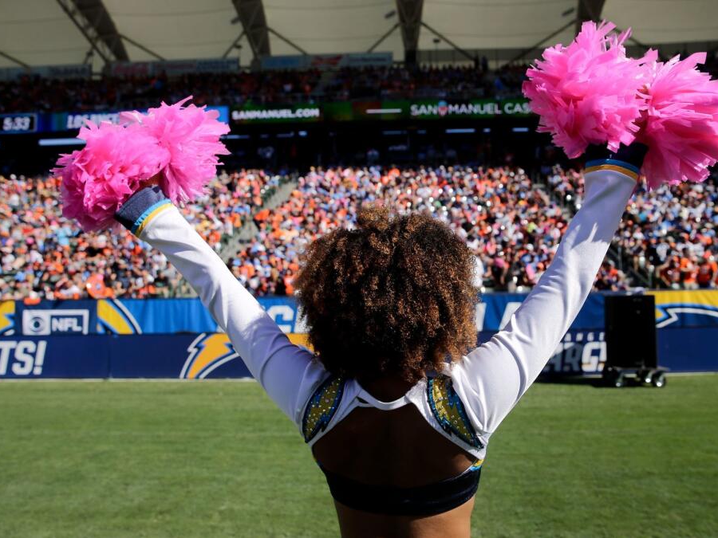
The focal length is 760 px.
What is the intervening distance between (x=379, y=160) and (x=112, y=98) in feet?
37.2

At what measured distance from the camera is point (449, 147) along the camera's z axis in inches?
1070

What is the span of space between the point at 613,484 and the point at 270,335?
5458mm

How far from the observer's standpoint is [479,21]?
30.4 metres

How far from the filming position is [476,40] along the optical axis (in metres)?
31.3

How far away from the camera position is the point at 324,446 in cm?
172

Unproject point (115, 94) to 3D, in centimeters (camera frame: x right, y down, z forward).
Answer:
(-962, -691, 3054)

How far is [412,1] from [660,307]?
737 inches

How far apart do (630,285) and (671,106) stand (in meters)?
17.1

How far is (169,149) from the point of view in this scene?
205cm

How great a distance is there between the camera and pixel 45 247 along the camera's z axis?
865 inches

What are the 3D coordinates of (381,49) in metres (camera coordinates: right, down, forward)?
(0.96, -9.27, 31.99)

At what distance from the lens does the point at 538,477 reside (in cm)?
677

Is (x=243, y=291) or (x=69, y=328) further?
(x=69, y=328)

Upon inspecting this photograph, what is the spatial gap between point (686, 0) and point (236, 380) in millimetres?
23848

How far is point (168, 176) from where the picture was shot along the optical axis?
206 centimetres

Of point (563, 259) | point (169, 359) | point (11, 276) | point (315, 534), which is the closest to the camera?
point (563, 259)

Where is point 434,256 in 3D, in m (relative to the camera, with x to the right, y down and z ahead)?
(0.17, -0.03, 1.73)

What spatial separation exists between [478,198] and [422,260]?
2148 centimetres

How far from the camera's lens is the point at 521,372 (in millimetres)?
1686

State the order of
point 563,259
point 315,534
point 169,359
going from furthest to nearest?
point 169,359 > point 315,534 > point 563,259

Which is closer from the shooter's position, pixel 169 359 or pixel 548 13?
pixel 169 359

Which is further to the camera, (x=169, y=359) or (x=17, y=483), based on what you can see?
(x=169, y=359)
